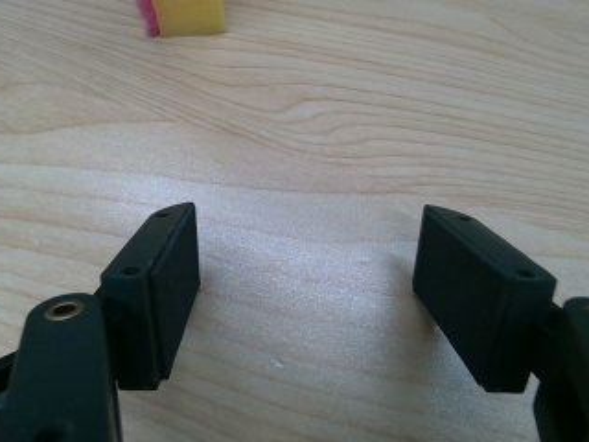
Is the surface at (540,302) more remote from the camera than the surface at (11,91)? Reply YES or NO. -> NO
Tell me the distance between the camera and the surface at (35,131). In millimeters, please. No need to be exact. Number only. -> 128
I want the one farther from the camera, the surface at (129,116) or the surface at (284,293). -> surface at (129,116)
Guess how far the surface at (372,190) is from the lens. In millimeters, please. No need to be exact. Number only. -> 124
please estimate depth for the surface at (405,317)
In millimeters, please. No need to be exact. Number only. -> 105
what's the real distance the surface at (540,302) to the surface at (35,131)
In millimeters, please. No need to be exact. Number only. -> 147
